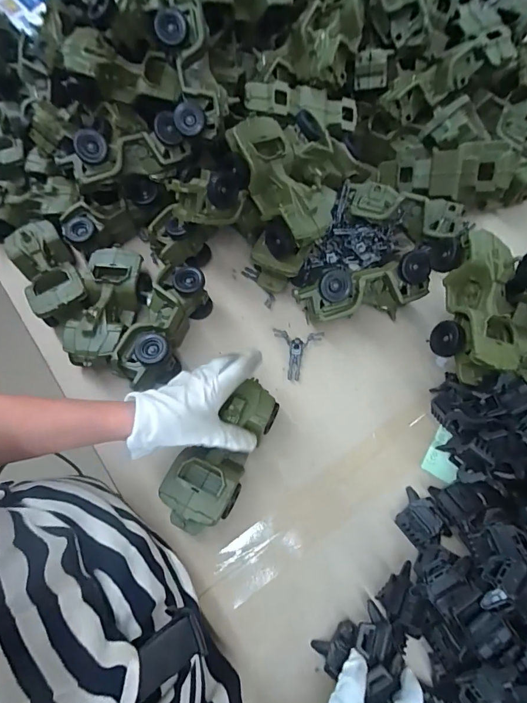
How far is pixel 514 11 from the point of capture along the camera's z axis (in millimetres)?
716

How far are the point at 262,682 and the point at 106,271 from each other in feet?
1.792

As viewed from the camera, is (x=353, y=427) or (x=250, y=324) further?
(x=250, y=324)

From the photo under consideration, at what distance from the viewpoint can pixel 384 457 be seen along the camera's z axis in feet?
1.747

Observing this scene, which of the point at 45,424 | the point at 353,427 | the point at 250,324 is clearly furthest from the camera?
the point at 250,324

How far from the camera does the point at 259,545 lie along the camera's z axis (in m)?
0.493

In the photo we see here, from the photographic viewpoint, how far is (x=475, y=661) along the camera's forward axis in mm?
362

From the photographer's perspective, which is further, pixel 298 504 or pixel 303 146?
pixel 303 146

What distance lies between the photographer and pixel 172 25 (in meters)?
0.549

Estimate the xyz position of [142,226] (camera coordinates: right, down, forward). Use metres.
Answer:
(-0.200, -0.206, 0.671)

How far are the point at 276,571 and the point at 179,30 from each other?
0.711 meters

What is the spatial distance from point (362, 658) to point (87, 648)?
291mm

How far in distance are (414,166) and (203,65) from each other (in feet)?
1.124

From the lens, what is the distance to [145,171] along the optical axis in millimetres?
617

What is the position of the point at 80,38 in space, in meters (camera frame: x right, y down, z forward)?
(-0.264, -0.451, 0.592)

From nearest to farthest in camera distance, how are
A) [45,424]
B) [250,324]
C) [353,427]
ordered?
[45,424]
[353,427]
[250,324]

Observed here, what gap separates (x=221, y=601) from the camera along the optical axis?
0.464 metres

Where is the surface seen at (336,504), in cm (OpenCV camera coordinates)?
(9.3, 19.5, 51.1)

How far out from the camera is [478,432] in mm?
481

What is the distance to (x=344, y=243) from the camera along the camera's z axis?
25.74 inches

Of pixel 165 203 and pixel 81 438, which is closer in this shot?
pixel 81 438

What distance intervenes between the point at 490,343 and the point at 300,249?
276 mm

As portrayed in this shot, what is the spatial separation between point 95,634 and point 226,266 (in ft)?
1.708
